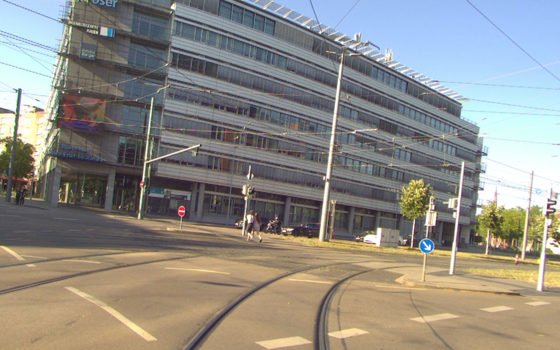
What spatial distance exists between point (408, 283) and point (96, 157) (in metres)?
36.9

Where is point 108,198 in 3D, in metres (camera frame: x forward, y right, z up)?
(41.71, -17.78, -2.26)

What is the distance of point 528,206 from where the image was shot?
49.5m

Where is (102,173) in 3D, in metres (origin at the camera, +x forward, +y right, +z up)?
(43.00, -18.86, 0.20)

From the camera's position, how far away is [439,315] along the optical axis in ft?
26.3

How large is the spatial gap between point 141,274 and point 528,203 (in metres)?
51.3

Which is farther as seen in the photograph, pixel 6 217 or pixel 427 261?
pixel 427 261

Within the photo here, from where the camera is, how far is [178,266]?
33.3 ft

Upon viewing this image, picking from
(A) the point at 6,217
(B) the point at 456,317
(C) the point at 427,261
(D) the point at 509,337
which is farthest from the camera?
(C) the point at 427,261

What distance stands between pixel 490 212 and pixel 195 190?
30.6m

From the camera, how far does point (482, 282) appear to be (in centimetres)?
1536

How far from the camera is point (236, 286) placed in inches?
332

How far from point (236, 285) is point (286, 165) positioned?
43.5 meters

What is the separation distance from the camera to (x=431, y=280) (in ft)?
43.3

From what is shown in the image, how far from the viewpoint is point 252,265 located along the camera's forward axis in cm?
1222

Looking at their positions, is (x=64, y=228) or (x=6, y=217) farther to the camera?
(x=6, y=217)

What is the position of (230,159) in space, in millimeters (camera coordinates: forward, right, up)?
(50497, -6047, 1765)

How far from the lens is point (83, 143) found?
4143 cm

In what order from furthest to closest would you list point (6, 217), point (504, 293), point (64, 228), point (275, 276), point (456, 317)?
point (6, 217), point (64, 228), point (504, 293), point (275, 276), point (456, 317)

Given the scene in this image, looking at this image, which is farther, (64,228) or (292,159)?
(292,159)

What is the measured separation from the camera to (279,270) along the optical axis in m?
11.9

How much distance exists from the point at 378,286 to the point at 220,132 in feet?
123

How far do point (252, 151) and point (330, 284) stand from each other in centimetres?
3895
